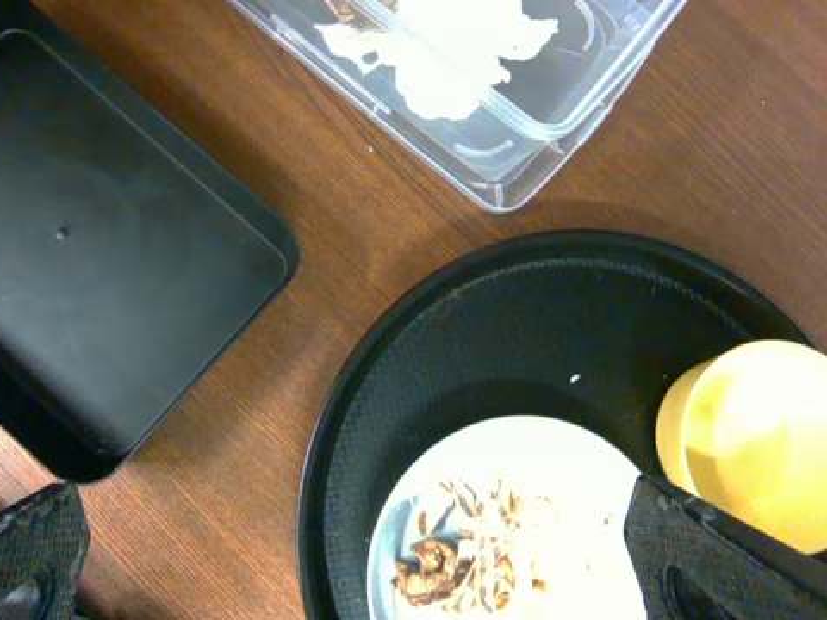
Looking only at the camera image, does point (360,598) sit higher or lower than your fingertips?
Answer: Lower
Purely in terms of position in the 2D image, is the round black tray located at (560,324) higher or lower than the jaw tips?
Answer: Higher
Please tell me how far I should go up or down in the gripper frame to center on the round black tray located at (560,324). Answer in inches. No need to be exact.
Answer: 4 in down
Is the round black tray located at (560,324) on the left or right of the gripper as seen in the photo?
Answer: Right
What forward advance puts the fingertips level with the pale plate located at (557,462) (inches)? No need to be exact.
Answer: Around 8 in
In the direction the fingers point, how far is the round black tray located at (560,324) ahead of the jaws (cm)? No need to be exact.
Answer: Around 25 cm
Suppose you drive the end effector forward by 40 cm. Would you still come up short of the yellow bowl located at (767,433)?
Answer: No
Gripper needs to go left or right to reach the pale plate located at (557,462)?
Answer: Right
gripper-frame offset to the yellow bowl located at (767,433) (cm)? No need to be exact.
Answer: 26 cm to the right / 15 cm down / 21 cm forward
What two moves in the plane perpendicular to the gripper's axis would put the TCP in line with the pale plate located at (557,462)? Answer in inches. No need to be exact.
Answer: 5 in to the right / 6 in down
